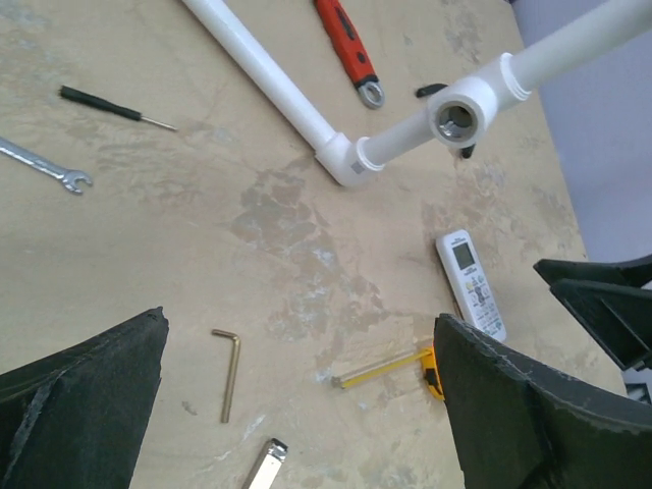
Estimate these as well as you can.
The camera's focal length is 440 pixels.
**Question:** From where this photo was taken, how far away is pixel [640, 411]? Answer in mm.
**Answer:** 72

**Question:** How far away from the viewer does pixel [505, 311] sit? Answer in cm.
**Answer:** 52.9

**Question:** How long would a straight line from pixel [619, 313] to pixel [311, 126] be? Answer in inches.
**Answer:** 11.5

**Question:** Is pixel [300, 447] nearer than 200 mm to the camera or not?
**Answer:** no

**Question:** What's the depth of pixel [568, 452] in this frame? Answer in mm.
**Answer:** 69

